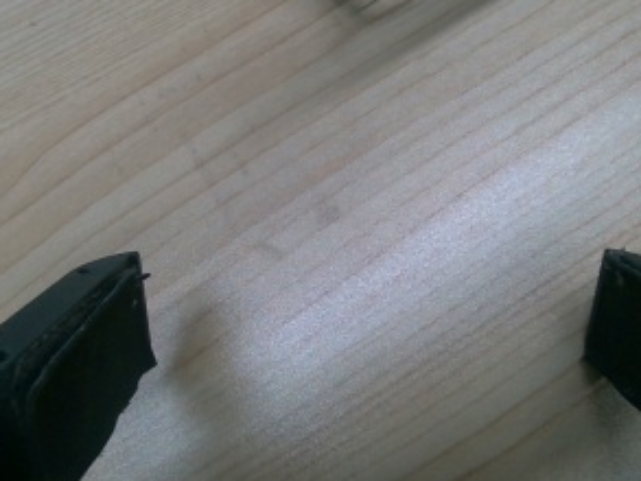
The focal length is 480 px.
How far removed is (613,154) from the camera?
0.366 feet

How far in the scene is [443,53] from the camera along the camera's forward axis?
12.4 centimetres

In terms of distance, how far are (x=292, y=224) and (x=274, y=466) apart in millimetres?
53

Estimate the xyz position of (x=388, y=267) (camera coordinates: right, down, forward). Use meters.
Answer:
(0.015, 0.006, 0.108)

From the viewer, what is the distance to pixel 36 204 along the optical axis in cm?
12.3

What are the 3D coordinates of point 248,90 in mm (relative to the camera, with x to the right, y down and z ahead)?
(-19, -40, 126)

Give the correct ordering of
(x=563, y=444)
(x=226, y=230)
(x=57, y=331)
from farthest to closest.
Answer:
(x=226, y=230), (x=563, y=444), (x=57, y=331)

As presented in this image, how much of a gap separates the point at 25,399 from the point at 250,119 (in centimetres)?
8.6

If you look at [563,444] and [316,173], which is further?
[316,173]

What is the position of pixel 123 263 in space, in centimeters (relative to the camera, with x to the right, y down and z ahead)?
(-3.4, 0.4, 8.2)

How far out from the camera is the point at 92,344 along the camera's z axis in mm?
70

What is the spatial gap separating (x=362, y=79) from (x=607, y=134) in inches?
2.39

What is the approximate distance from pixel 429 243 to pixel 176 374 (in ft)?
0.212

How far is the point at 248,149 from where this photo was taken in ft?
0.397

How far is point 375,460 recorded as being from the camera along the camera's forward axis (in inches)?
3.82

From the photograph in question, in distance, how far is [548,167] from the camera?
0.368 feet

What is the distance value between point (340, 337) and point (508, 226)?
4.6cm

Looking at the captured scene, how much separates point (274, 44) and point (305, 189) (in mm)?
44

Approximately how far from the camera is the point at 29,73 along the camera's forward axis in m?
0.136

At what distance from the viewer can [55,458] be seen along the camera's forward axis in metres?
0.061

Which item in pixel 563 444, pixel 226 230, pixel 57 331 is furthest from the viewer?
pixel 226 230

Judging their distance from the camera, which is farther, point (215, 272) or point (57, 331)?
point (215, 272)
